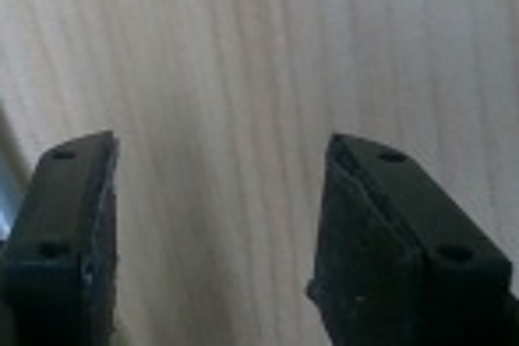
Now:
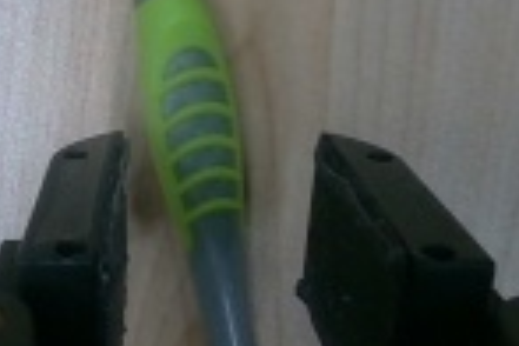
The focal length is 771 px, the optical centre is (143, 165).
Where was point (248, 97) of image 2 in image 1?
out of view
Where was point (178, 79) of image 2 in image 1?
out of view
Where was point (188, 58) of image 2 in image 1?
out of view
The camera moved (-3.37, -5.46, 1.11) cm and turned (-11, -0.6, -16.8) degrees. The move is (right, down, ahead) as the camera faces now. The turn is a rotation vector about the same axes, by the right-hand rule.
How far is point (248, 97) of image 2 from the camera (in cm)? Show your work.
In image 1: out of view, so can't triangulate
Depth by eye ≈ 11.9 cm
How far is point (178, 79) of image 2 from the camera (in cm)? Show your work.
In image 1: out of view, so can't triangulate
Depth by eye ≈ 10.7 cm
